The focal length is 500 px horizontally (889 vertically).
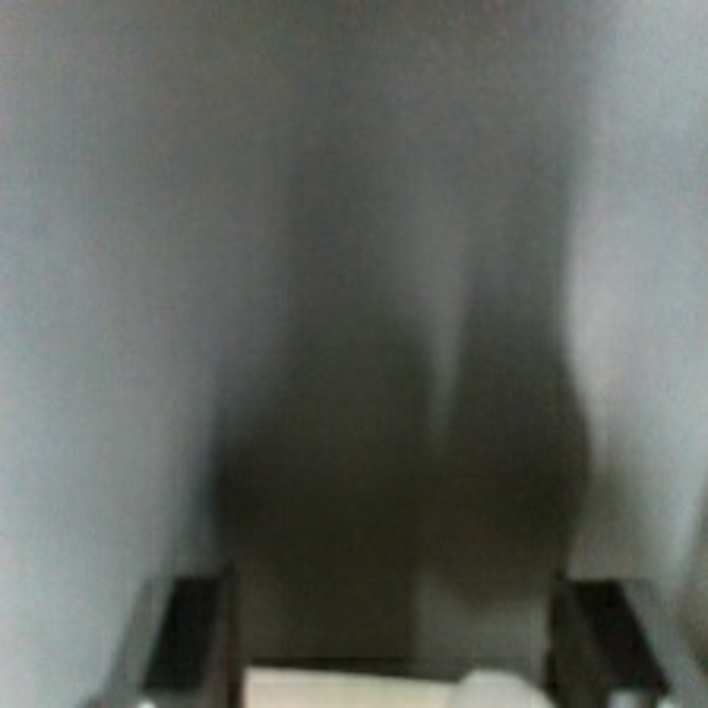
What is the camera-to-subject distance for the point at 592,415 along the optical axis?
0.081m

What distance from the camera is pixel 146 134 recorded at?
0.218ft

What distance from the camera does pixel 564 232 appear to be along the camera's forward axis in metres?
0.072

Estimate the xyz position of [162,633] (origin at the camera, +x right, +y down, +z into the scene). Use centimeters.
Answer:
(-2.7, 2.2, 6.9)

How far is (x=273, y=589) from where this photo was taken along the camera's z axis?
90 millimetres

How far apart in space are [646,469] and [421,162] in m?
0.050

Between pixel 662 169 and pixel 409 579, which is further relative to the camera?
pixel 409 579

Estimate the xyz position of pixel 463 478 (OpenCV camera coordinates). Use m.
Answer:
(0.018, 0.012, 0.084)

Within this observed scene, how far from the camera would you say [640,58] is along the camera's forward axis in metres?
0.065

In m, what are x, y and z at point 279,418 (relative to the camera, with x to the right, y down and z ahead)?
(-0.013, 0.006, 0.080)

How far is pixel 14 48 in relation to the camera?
0.063 meters

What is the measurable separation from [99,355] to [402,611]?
57mm

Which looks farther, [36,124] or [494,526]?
[494,526]

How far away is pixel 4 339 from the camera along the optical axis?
2.93 inches

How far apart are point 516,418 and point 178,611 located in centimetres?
5.4

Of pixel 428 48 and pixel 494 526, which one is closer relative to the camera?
pixel 428 48

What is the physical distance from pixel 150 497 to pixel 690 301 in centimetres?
8.7

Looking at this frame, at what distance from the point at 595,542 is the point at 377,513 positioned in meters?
0.039

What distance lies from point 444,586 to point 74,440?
0.210 feet

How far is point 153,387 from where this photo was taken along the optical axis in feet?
0.255

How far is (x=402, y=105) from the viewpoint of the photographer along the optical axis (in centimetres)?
6.6
